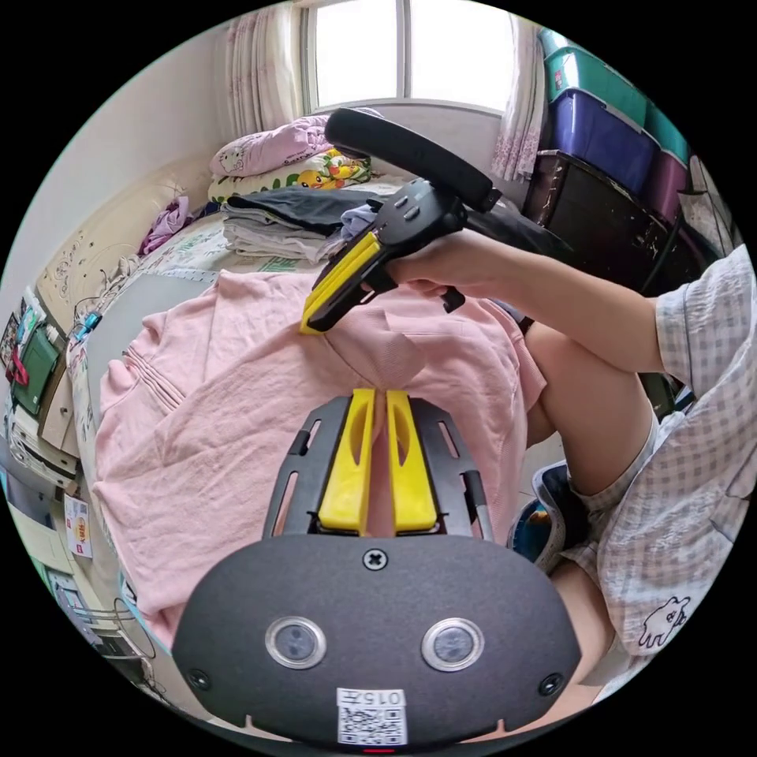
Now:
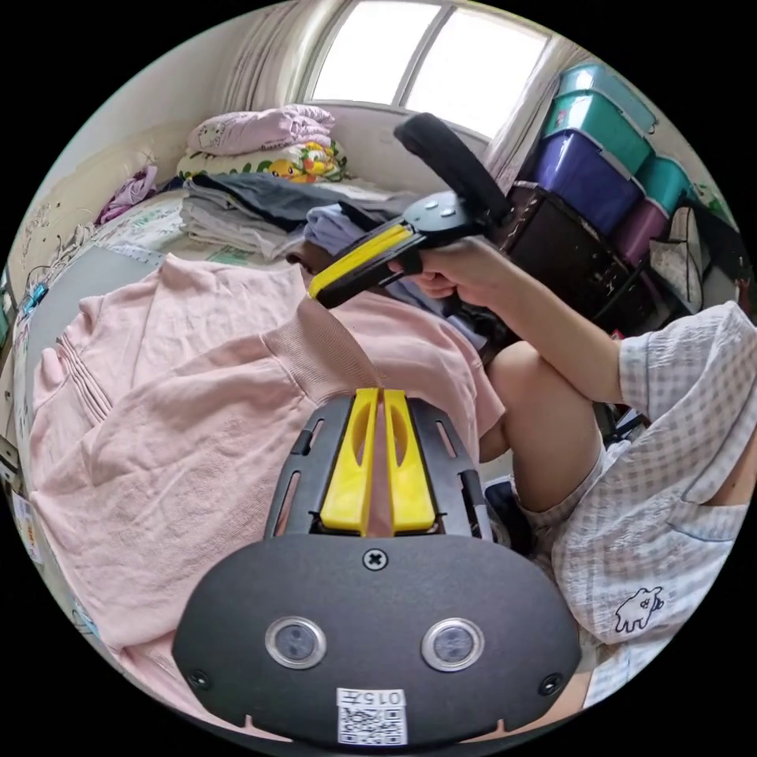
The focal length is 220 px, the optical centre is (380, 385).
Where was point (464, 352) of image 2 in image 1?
[504, 324]
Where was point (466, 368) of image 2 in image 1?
[507, 340]
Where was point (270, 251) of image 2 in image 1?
[314, 255]
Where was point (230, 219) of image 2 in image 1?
[272, 233]
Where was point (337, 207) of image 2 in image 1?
[367, 207]
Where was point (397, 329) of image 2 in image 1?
[438, 309]
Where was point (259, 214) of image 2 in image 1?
[297, 225]
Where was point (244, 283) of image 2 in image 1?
[295, 286]
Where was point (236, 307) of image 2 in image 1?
[290, 306]
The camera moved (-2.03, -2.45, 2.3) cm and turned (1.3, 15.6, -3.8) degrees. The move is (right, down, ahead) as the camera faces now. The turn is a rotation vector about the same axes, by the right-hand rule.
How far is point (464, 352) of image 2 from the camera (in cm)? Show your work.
In image 1: (504, 324)
Lens distortion: too large to triangulate
Estimated depth ≈ 33.1 cm
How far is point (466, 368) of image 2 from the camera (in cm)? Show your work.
In image 1: (507, 340)
Lens distortion: too large to triangulate
Estimated depth ≈ 30.6 cm
